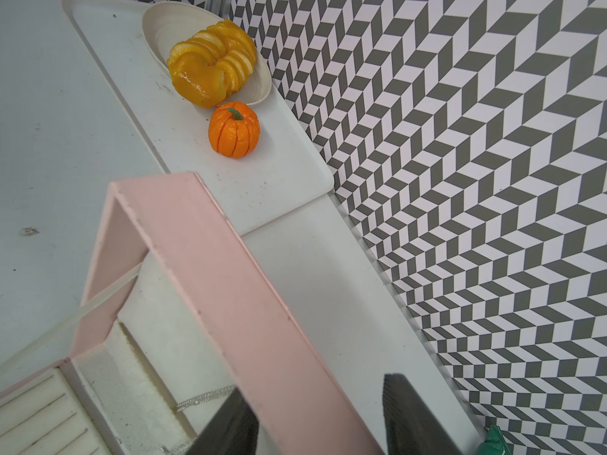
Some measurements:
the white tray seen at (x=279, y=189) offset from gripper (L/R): Left by 4.4 cm
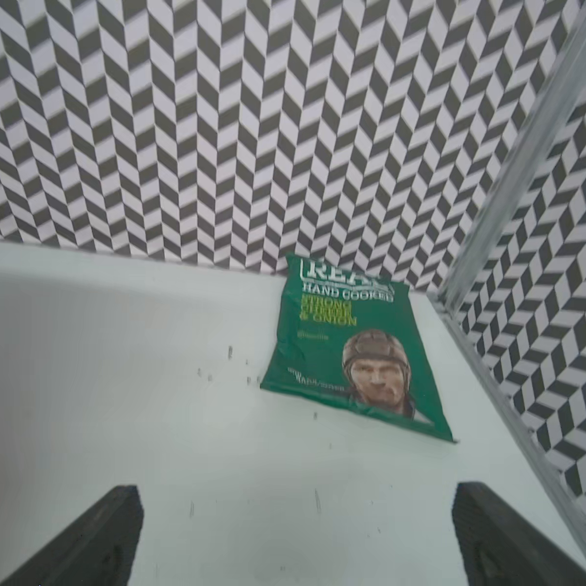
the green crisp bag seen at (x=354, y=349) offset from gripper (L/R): Right by 8.7 cm
